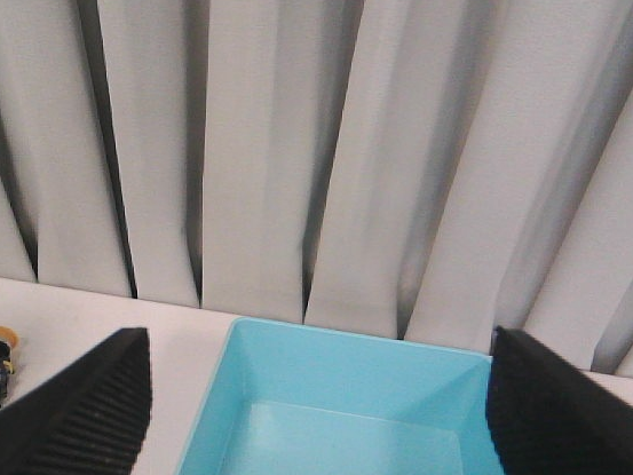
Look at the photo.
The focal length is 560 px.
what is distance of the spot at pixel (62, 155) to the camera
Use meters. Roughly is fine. 0.56 m.
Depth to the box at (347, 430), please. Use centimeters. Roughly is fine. 55 cm.
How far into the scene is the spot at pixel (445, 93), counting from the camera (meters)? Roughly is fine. 0.49 m.
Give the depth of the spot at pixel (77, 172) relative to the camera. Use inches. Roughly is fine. 23 in.
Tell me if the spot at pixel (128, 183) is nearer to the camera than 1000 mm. Yes.
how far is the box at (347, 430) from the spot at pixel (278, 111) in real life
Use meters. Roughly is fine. 0.31 m.
